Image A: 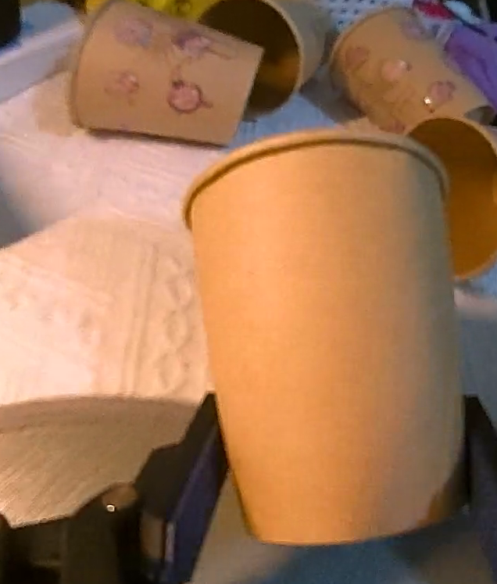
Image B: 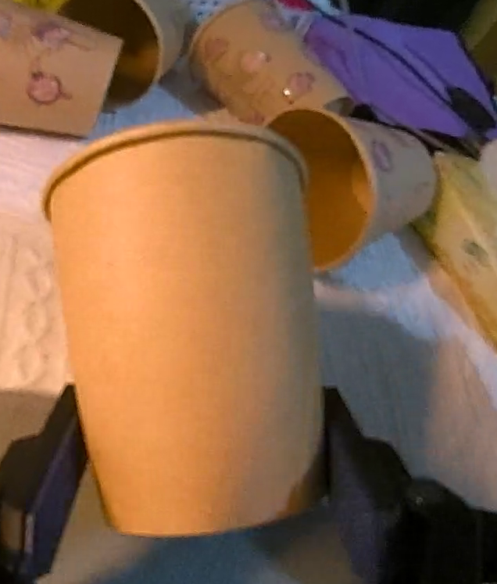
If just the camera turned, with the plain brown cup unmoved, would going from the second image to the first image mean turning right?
No.

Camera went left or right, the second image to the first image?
Left.

